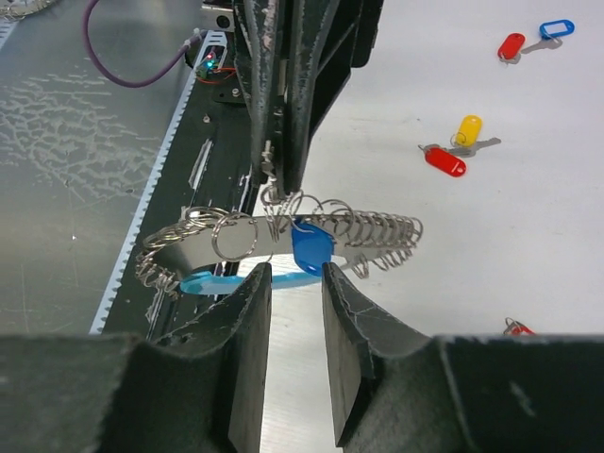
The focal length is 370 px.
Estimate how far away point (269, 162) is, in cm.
11.7
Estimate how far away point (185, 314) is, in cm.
38.3
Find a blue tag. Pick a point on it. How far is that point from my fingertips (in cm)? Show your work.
Where the fingertips would meet: pixel (297, 269), depth: about 14.9 cm
Blue tag: pixel (311, 243), depth: about 16.5 cm
Ahead = object depth - fingertip depth = 16.5 - 14.9 = 1.6 cm
Right of the fingertips: about 0.6 cm
Down from the fingertips: about -1.0 cm
Total distance = sqrt(ahead^2 + right^2 + down^2) = sqrt(1.6^2 + 0.6^2 + (-1.0)^2) = 2.0 cm
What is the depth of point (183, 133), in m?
0.474
